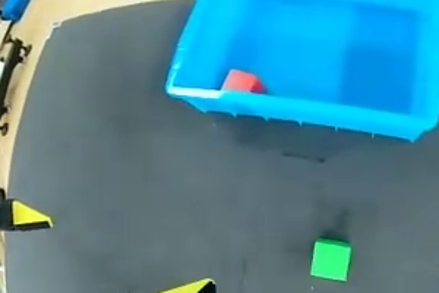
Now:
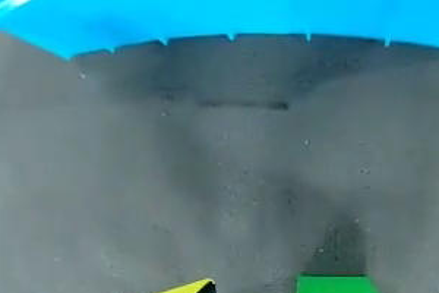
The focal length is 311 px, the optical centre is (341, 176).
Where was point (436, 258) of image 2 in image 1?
[384, 239]
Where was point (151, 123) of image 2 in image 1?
[256, 158]
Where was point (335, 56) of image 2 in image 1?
[347, 139]
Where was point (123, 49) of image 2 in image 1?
[242, 116]
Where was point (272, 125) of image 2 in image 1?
[316, 168]
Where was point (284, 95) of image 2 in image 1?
[323, 154]
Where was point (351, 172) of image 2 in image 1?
[348, 193]
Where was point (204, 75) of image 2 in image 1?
[285, 139]
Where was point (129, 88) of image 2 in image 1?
[244, 137]
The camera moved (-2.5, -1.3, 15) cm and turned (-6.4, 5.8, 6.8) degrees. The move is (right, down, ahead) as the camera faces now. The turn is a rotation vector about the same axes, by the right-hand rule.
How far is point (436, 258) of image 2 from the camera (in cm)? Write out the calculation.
Match in image 1: (384, 239)
Lens distortion: too large to triangulate
Depth ≈ 12.5 cm
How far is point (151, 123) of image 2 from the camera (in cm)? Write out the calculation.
Match in image 1: (256, 158)
Lens distortion: too large to triangulate
Depth ≈ 11.7 cm
